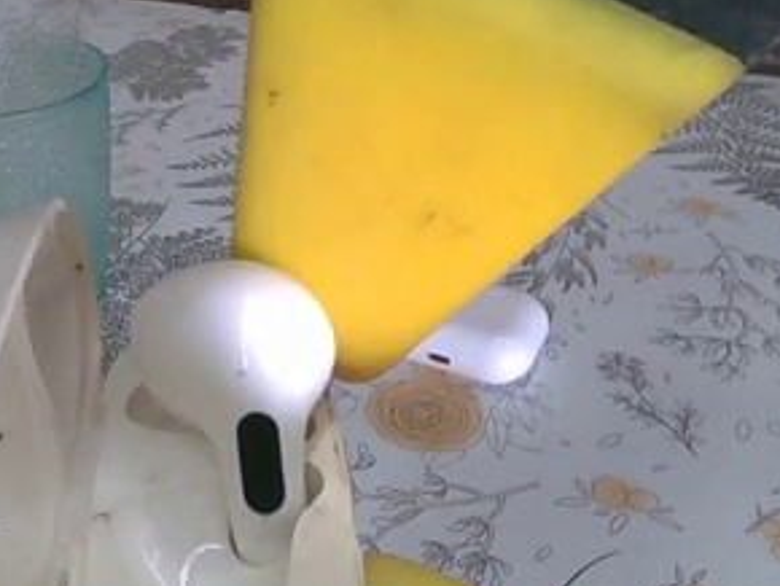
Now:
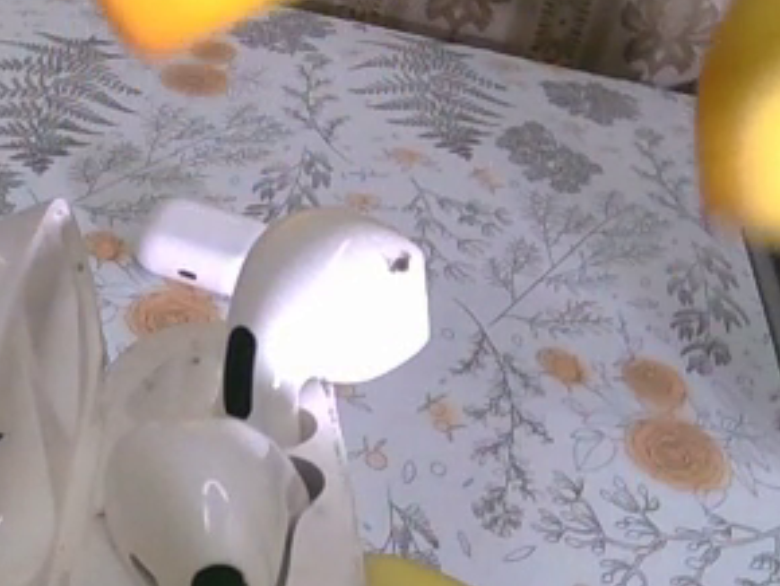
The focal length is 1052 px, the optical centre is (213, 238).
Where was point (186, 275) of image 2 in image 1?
[438, 359]
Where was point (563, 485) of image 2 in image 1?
out of view
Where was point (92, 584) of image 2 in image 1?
moved
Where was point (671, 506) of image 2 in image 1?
out of view
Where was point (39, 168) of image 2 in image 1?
hidden
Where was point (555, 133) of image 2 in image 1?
out of view
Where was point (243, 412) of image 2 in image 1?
on the gripper
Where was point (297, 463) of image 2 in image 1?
on the gripper
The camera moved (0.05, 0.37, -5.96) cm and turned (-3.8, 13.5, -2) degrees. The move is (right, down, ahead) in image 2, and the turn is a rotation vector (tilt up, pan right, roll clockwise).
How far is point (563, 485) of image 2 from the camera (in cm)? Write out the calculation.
In image 1: out of view, so can't triangulate
Depth by eye ≈ 38.2 cm
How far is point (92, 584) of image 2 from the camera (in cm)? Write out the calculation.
In image 1: it moved, so can't triangulate
Depth by eye ≈ 6.8 cm
